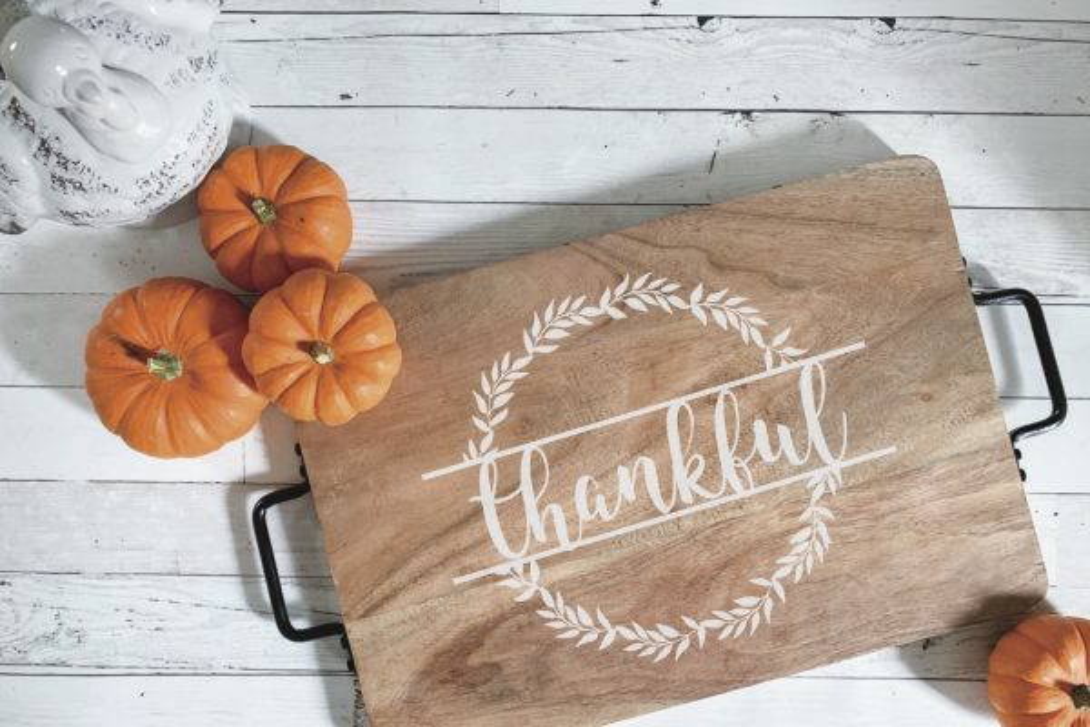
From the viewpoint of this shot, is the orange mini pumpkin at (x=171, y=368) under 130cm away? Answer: Yes
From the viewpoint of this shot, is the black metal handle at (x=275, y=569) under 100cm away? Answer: Yes
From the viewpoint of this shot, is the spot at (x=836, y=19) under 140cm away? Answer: Yes
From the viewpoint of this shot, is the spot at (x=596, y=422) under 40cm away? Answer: No
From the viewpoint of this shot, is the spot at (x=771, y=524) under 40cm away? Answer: No
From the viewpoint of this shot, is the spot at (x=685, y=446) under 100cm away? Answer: Yes
